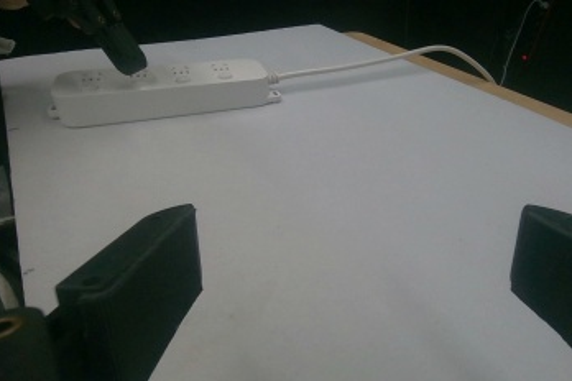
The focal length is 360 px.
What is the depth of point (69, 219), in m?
0.24
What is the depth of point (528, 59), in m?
1.50
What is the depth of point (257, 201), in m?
0.26
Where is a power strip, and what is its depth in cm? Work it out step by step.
Location: (99, 96)
Edges: (55, 100), (268, 84)
Span in pixels = √((268 - 55)² + (100 - 84)²) = 214 px
Physical span ≈ 19.7 cm
Depth = focal length · physical span / span in pixels = 360 · 19.7 / 214 = 33.1 cm
